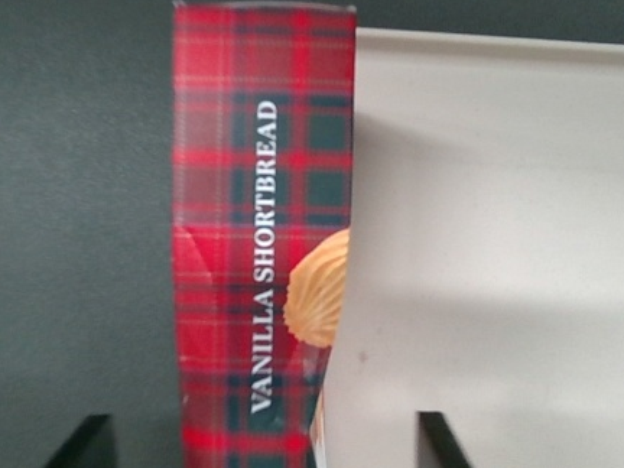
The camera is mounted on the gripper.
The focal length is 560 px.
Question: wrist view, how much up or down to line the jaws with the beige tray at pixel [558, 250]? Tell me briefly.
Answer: Target offset 0.036 m up.

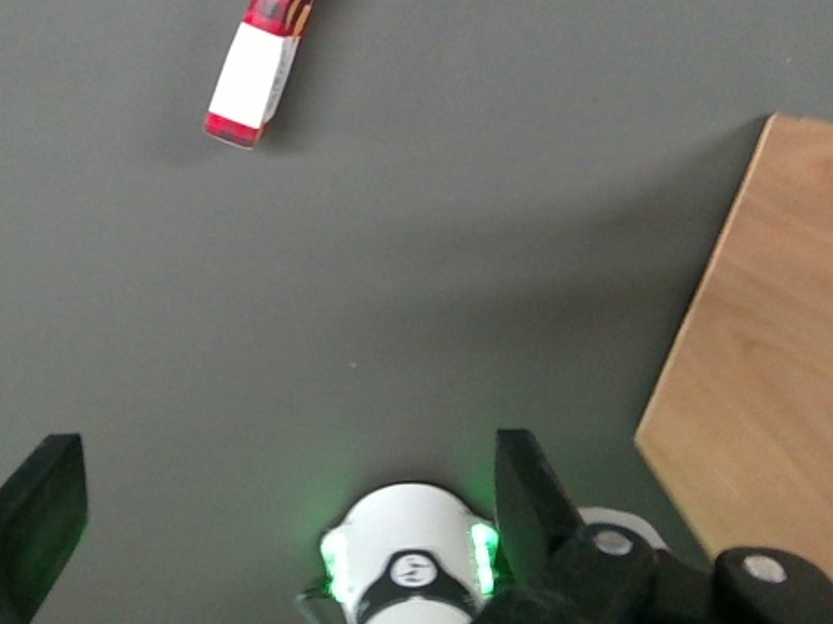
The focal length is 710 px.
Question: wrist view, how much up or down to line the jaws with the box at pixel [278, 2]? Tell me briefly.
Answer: Target offset 0.144 m up.

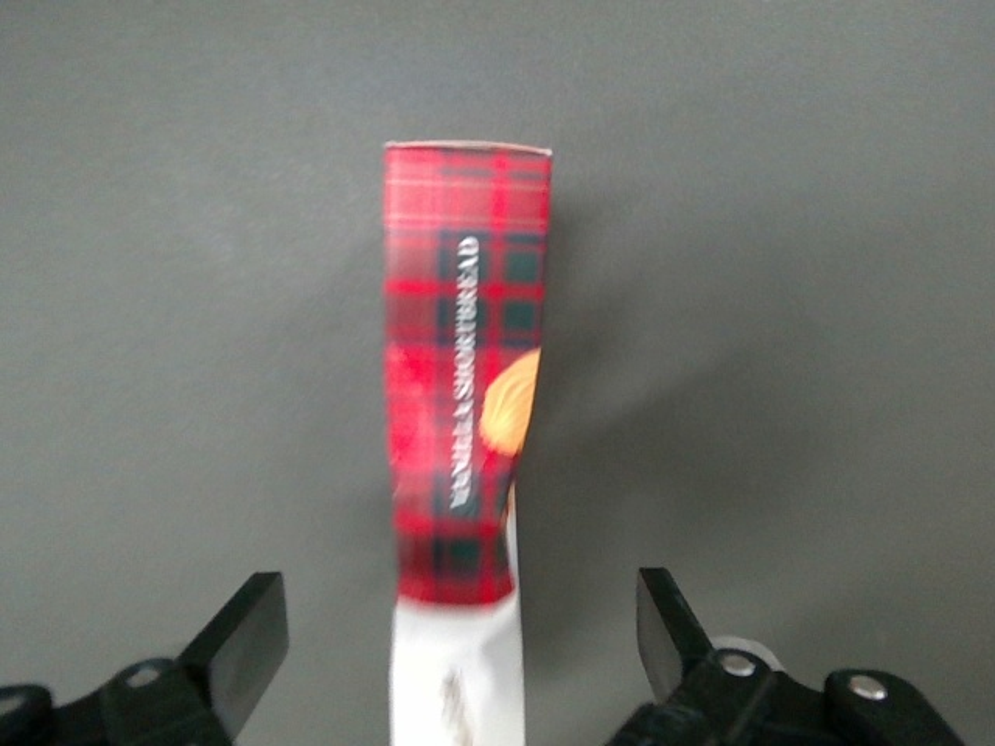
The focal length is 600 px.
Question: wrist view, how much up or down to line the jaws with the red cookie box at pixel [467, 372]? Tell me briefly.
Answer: Target offset 0.055 m up.

